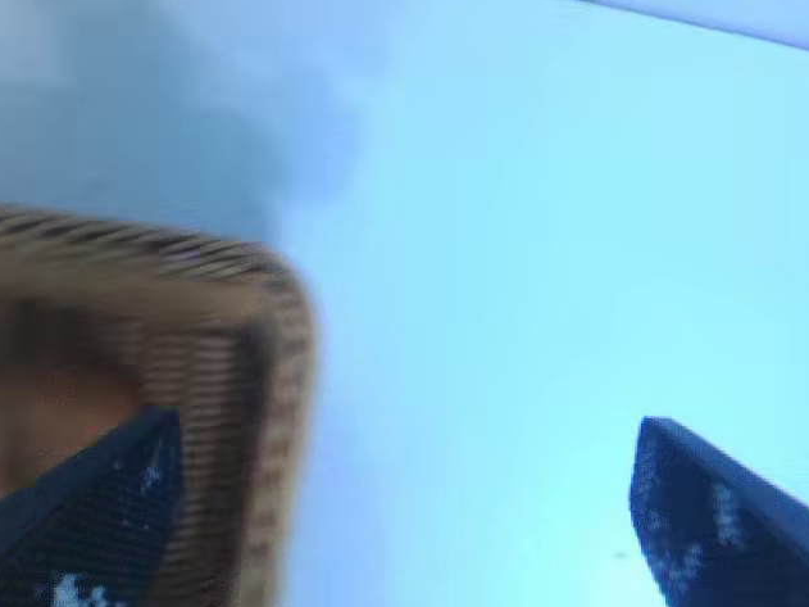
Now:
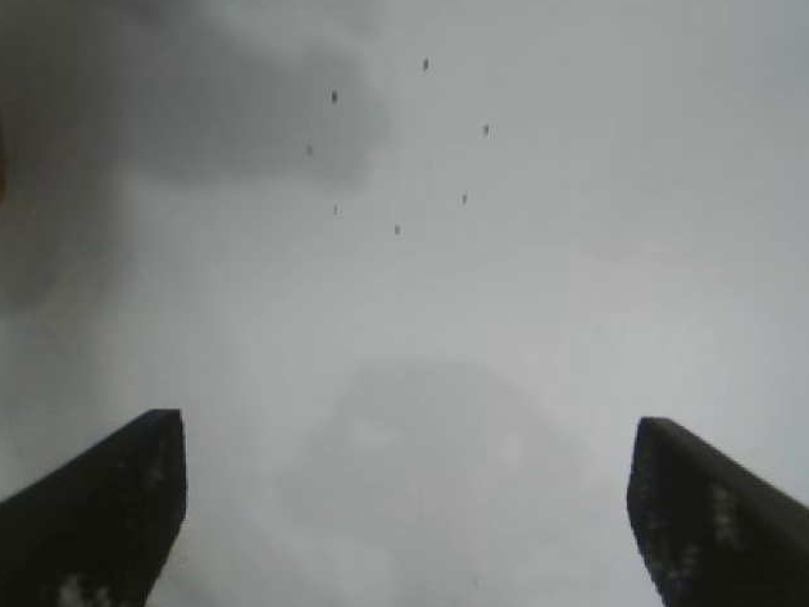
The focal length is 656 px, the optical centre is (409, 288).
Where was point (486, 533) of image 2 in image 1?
out of view
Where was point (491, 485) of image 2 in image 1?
out of view
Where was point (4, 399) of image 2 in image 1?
out of view
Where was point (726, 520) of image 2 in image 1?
on the gripper
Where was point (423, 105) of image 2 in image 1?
out of view
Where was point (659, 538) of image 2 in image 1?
on the gripper
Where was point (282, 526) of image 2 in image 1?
out of view
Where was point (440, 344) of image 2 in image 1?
out of view
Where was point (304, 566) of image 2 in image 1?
out of view
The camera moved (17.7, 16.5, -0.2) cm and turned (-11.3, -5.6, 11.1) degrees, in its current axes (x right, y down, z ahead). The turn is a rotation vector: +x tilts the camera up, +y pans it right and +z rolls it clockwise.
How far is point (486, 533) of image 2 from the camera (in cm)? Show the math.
Same point in image 1: out of view, so can't triangulate
Depth ≈ 34.8 cm
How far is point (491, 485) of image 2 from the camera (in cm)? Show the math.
Same point in image 1: out of view, so can't triangulate
Depth ≈ 34.7 cm
